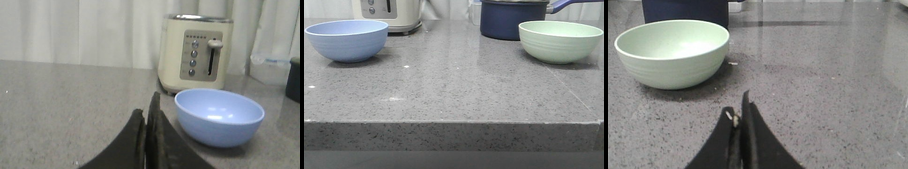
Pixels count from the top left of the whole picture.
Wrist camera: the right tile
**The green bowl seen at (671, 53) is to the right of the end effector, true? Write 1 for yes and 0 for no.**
0

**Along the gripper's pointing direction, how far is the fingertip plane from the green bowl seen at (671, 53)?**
274 mm

